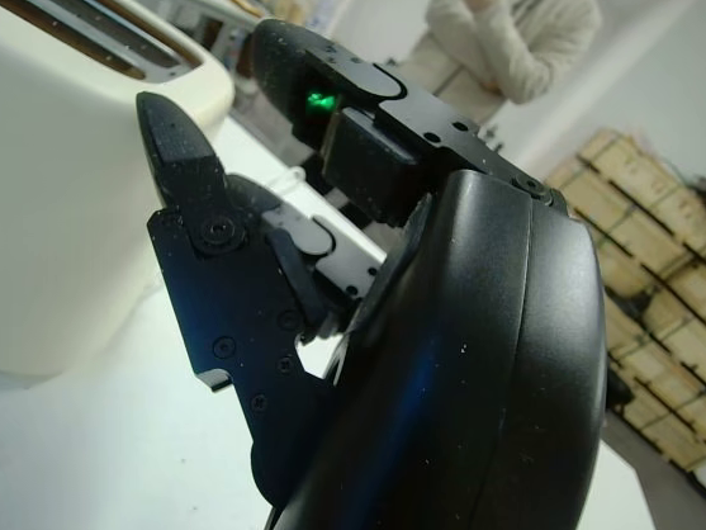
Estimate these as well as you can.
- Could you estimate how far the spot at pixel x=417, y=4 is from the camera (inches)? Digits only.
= 104.2
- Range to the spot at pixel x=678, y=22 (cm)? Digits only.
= 229.5
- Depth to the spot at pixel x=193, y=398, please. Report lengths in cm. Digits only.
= 24.3
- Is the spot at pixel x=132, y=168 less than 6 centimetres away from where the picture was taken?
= No.
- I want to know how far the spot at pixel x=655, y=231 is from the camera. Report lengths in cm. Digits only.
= 237.5
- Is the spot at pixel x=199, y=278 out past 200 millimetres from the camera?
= No.
